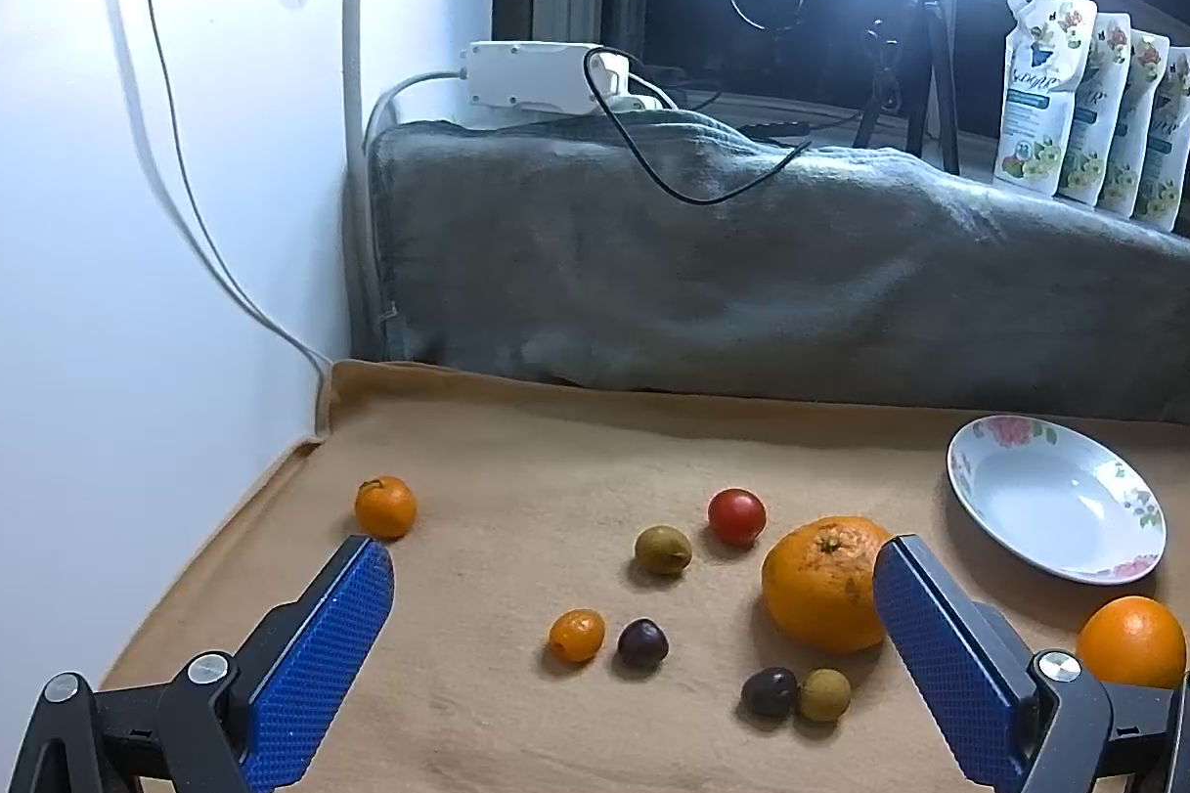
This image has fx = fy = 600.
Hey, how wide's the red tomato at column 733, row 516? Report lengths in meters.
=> 0.035 m
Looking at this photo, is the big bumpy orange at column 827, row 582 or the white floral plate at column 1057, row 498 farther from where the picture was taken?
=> the white floral plate
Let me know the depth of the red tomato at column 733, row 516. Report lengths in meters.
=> 0.325 m
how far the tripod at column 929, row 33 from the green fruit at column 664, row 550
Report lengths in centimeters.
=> 46.3 cm
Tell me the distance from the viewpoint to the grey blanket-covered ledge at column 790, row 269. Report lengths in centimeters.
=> 39.0 cm
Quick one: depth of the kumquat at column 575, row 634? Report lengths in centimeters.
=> 25.6 cm
